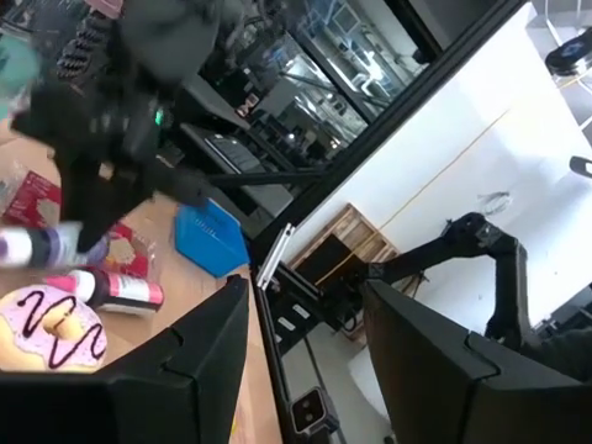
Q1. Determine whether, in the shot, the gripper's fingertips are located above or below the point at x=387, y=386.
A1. In the shot, the gripper's fingertips are above the point at x=387, y=386.

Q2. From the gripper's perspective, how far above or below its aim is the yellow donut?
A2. 0.108 metres down in the tool frame.

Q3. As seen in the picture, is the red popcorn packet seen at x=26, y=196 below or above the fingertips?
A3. In the picture, the red popcorn packet seen at x=26, y=196 is above the fingertips.

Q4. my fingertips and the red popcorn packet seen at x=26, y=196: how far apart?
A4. I estimate 0.384 metres.

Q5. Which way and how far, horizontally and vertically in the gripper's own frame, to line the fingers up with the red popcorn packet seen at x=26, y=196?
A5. The gripper should go 0.252 metres left and 0.052 metres down.

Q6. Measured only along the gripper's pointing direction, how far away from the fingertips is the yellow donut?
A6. 0.131 metres ahead.

